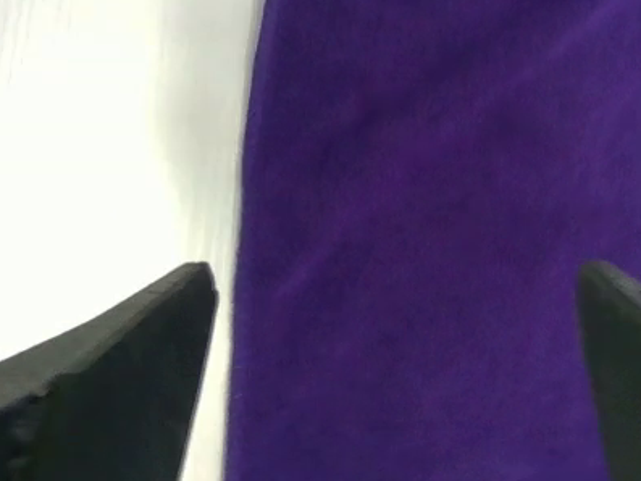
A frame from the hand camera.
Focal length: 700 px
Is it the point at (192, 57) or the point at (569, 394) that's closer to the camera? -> point at (192, 57)
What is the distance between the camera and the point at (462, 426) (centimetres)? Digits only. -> 27.9
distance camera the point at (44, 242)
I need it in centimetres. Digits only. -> 23.8
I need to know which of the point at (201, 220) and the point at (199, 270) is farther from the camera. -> point at (201, 220)
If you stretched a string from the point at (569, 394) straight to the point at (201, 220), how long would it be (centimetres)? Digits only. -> 16.4
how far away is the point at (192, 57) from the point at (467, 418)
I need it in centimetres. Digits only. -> 17.1
